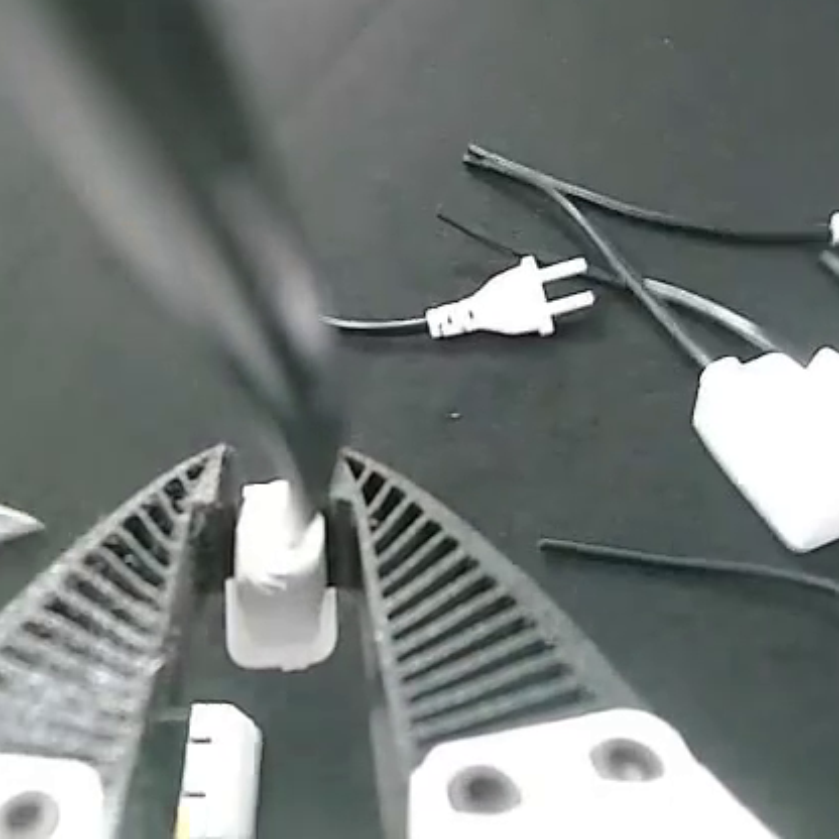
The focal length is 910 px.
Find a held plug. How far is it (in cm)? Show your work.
Position in the image: (277, 577)
Edge pixels: (230, 577), (327, 572)
Size in the image = √((327 - 230)² + (577 - 572)²) = 97 px
True size ≈ 1.3 cm
Distance from the camera = focal length × true size / size in the image = 910 × 1.3 / 97 = 12.2 cm
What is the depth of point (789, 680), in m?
0.219
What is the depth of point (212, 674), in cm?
24.9
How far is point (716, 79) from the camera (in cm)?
35.0
